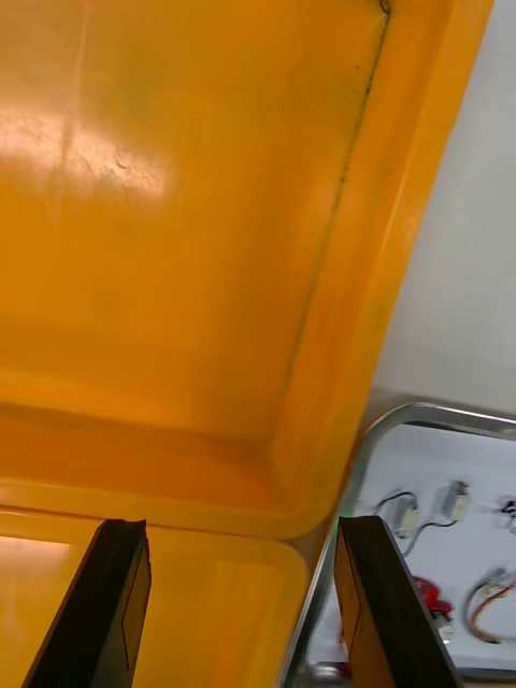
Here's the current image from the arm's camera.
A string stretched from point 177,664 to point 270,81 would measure 40.4 cm.
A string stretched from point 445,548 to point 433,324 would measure 18.0 cm.
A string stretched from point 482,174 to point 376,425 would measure 16.7 cm.
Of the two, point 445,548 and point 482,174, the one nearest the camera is point 482,174.
